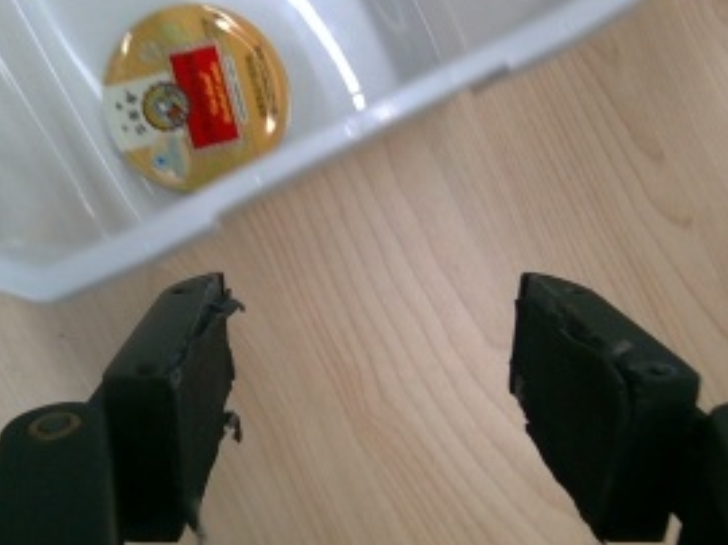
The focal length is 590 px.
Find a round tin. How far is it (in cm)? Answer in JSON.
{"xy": [192, 93], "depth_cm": 21.9}
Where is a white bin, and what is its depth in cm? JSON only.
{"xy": [63, 279], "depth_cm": 24.2}
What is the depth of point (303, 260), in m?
0.252
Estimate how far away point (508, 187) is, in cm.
25.7
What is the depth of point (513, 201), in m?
0.258
